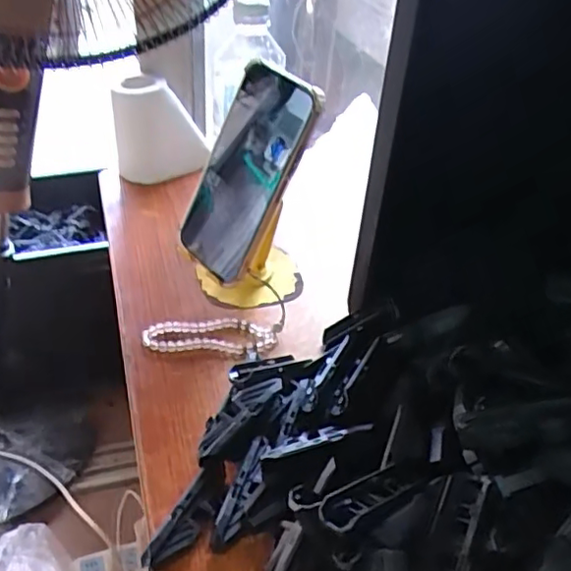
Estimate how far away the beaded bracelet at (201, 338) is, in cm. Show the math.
Opposite edges: (142, 331), (277, 341)
Physical size ≈ 10.8 cm
Size in the image = √((277 − 142)² + (341 − 331)²) = 135 px
Focal length ≈ 610 px
Distance from the camera = focal length × physical size / size in the image = 610 × 10.8 / 135 = 48.8 cm
